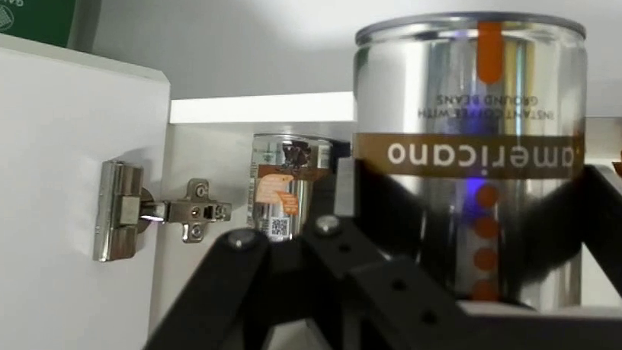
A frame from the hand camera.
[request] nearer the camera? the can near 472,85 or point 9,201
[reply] The can near 472,85 is closest.
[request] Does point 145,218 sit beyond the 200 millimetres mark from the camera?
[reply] Yes.
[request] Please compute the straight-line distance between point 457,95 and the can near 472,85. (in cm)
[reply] Around 0.5 centimetres.
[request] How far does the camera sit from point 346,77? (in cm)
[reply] About 63.9 centimetres from the camera.
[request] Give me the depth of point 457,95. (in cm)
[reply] Approximately 13.7 centimetres.
